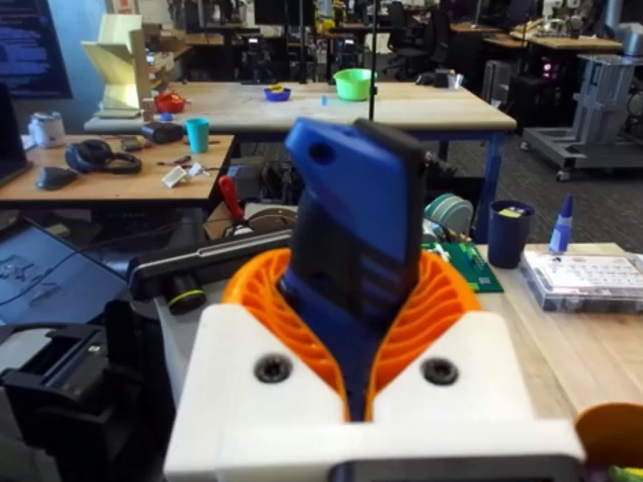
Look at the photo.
Depth comparison between the spot at (181, 215) and the spot at (54, 332): which is farther? Answer in a sentence.

Comparing how far the spot at (181, 215) and the spot at (54, 332) are from the camera, the farther is the spot at (181, 215).

How far do you reckon the spot at (54, 332) is from the spot at (584, 79) in m? Answer in a sentence.

The spot at (54, 332) and the spot at (584, 79) sit about 4.28 m from each other.

Along the viewing direction, how far away is the spot at (584, 79) in m? Answer in a sentence.

In camera coordinates, the spot at (584, 79) has a depth of 3.79 m.

dist the spot at (205, 174) to the spot at (584, 183) in m? Answer in a sentence.

The spot at (584, 183) lies at a distance from the spot at (205, 174) of about 2.89 m.

